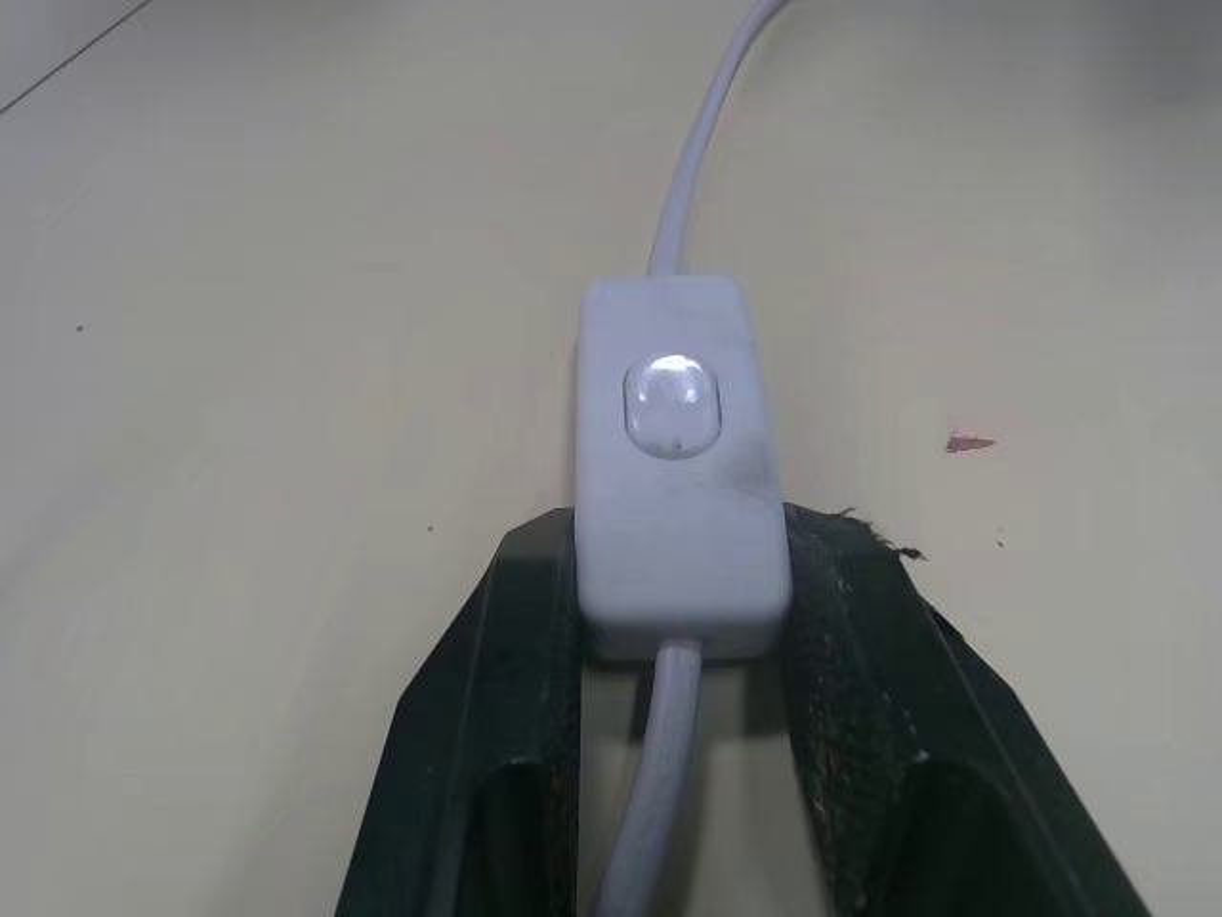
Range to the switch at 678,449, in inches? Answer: 3.3 in
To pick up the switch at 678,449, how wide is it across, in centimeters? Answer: 1.1 cm
